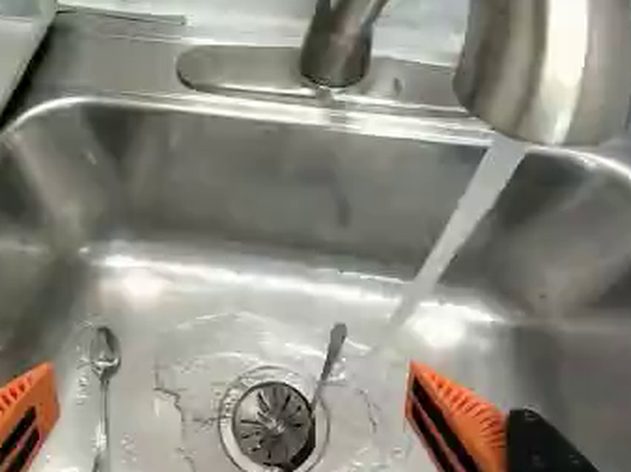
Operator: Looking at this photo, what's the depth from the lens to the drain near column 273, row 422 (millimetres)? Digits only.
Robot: 448
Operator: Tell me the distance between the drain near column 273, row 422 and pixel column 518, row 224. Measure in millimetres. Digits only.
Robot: 298
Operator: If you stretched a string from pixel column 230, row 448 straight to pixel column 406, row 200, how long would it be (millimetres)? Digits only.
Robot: 296
